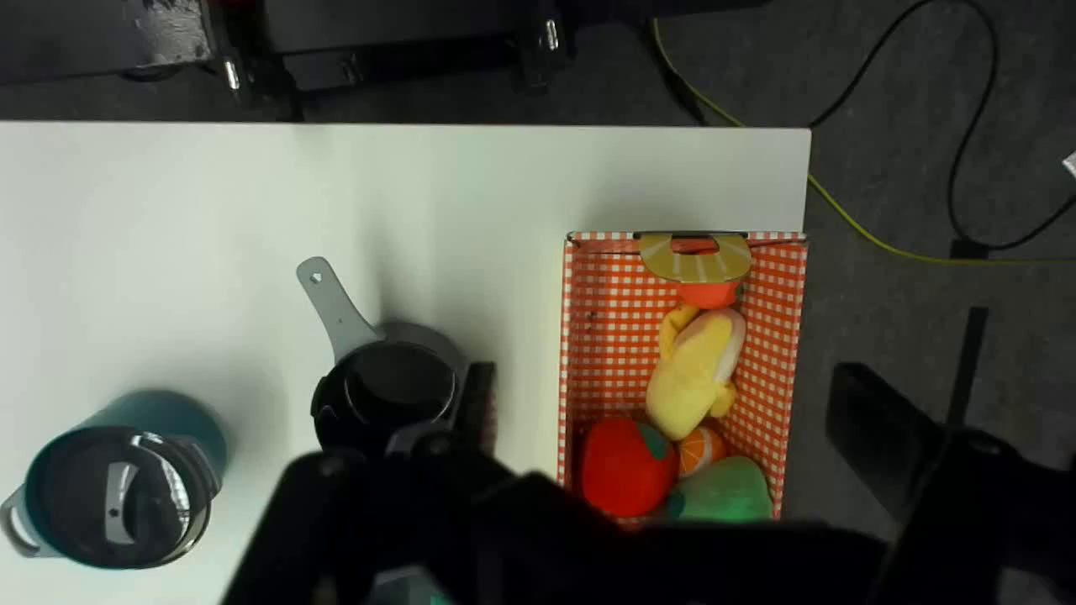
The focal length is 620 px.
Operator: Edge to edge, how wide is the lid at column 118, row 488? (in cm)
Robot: Around 12.4 cm across.
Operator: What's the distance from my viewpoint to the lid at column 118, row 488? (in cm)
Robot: It's about 42.2 cm away.
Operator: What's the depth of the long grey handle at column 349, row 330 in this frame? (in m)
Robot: About 0.442 m.
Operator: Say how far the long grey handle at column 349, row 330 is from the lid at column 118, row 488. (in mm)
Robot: Estimated: 187 mm.
